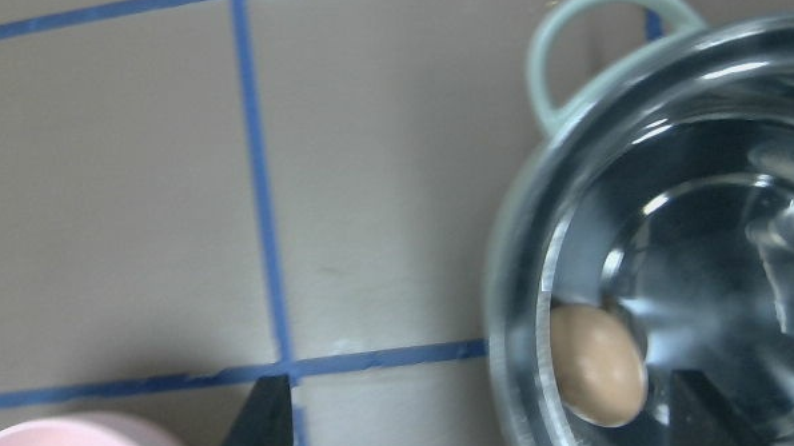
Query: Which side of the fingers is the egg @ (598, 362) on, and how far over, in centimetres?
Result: 6.9 centimetres to the right
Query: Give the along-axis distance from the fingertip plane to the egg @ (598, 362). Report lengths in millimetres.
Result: 132 millimetres
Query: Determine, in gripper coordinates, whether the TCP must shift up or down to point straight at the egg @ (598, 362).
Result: down
